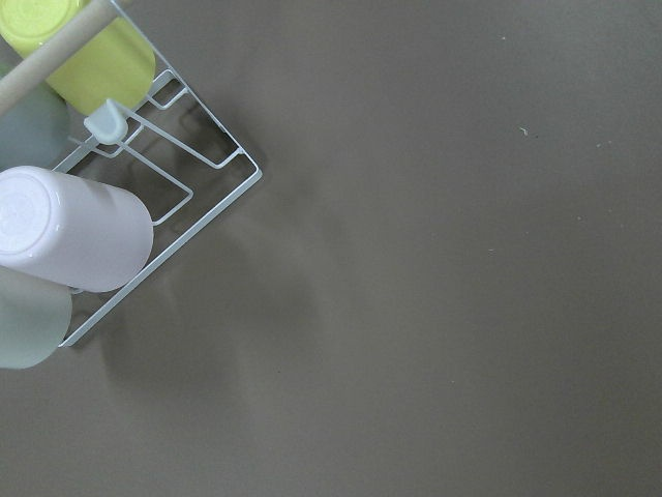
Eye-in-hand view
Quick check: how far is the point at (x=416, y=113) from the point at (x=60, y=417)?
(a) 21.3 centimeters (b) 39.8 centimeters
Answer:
b
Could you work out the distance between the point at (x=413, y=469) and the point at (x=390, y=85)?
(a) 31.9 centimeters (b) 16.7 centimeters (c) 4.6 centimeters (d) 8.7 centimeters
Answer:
a
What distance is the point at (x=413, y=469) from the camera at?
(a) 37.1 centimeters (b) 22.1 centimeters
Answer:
a
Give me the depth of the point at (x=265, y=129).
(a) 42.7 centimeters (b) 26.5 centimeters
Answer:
a
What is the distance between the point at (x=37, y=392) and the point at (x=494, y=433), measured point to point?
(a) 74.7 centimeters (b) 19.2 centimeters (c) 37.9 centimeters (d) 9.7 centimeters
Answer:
c
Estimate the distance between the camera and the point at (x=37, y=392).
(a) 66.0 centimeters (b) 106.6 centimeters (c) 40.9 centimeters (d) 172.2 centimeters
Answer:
c
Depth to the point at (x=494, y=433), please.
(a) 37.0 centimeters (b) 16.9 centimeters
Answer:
a
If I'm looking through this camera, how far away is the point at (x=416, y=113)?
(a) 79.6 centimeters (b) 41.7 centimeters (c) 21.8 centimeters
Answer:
b
